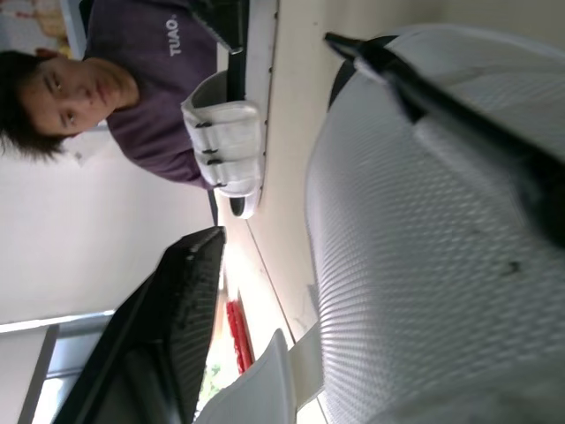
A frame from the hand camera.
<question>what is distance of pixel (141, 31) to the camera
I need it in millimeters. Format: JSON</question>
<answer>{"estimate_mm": 824}</answer>
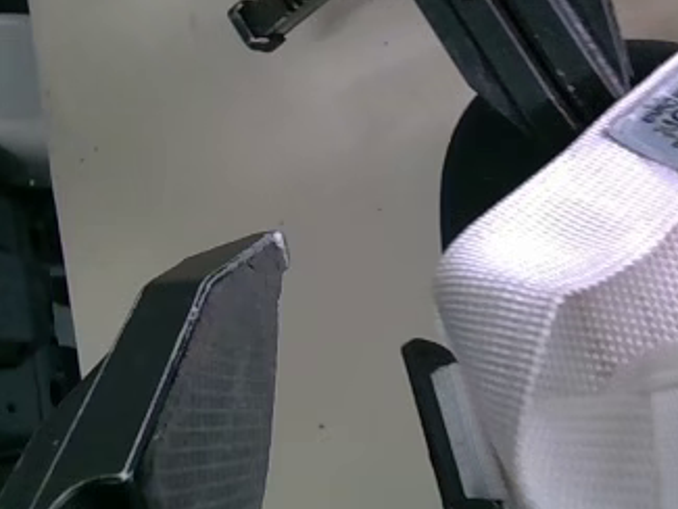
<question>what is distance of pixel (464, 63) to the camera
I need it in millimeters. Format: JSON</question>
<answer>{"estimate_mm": 140}</answer>
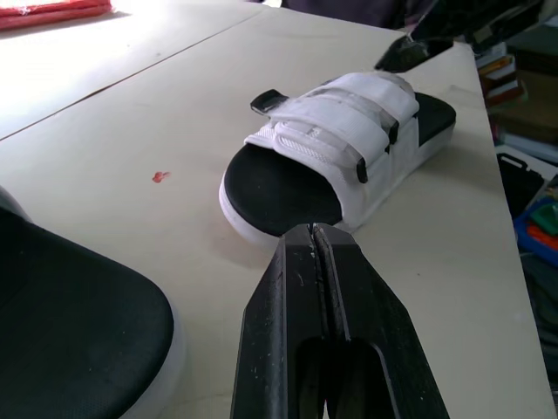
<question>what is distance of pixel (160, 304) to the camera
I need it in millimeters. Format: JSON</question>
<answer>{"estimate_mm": 154}</answer>
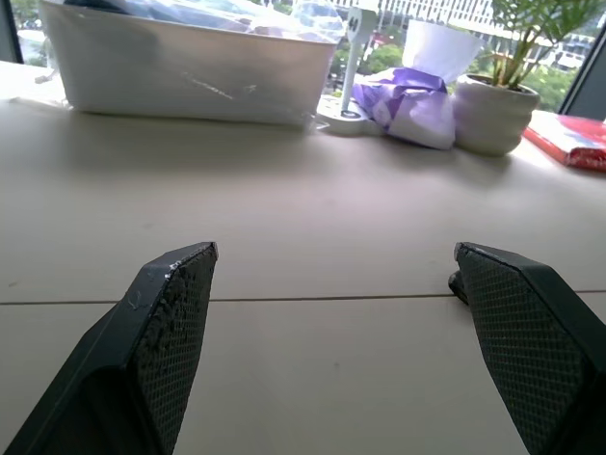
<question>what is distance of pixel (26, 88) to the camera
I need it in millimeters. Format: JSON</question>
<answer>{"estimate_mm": 419}</answer>
